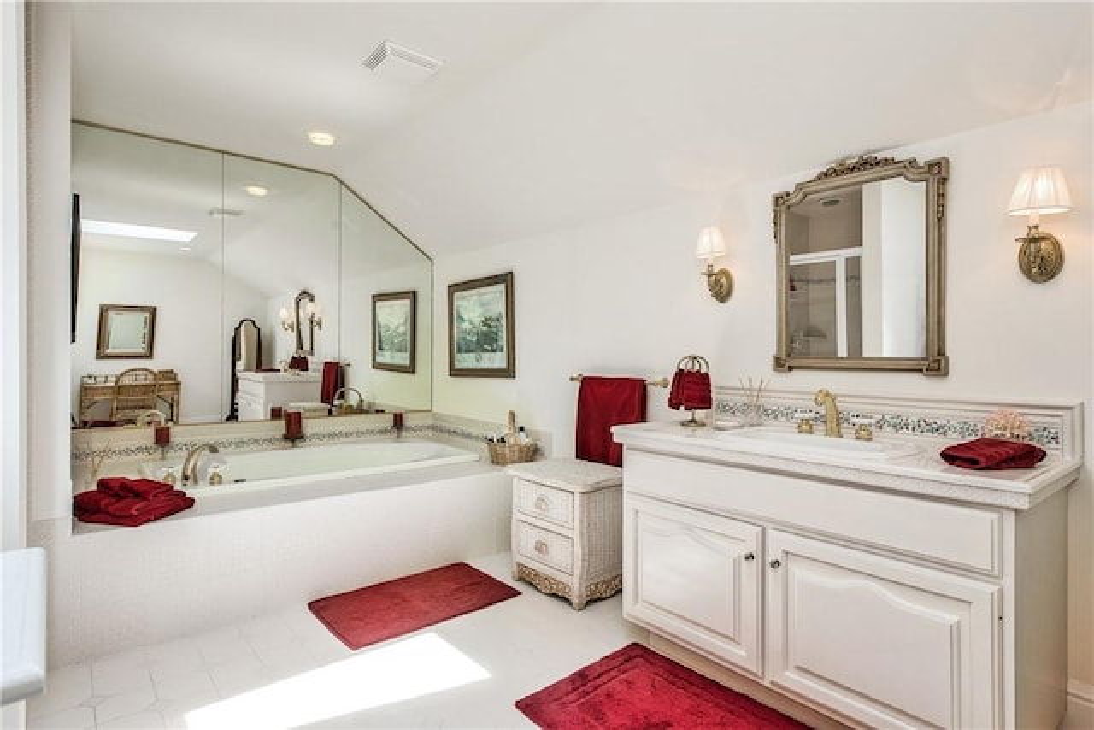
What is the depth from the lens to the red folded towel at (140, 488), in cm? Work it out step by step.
Opposite edges: (96, 485), (174, 489)
Real size parallel to the image plane ≈ 32.5 cm
Size in pixels = √((174 - 96)² + (489 - 485)²) = 78 px
Focal length ≈ 590 px
Depth = focal length × real size / size in pixels = 590 × 32.5 / 78 = 245.8 cm
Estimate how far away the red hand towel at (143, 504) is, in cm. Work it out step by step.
Opposite edges: (102, 508), (193, 503)
Real size parallel to the image plane ≈ 36.3 cm
Size in pixels = √((193 - 102)² + (508 - 503)²) = 91 px
Depth = focal length × real size / size in pixels = 590 × 36.3 / 91 = 235.4 cm
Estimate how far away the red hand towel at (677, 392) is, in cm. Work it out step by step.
Opposite edges: (677, 368), (675, 410)
Real size parallel to the image plane ≈ 17.7 cm
Size in pixels = √((677 - 675)² + (410 - 368)²) = 42 px
Depth = focal length × real size / size in pixels = 590 × 17.7 / 42 = 248.6 cm
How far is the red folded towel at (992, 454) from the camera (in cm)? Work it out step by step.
Opposite edges: (939, 453), (1046, 453)
Real size parallel to the image plane ≈ 28.4 cm
Size in pixels = 1046 - 939 = 107 px
Depth = focal length × real size / size in pixels = 590 × 28.4 / 107 = 156.6 cm
